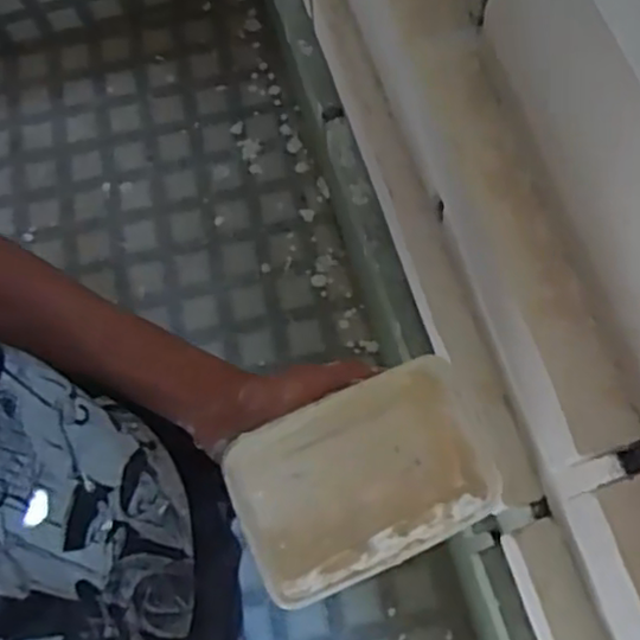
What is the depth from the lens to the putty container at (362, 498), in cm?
54.0
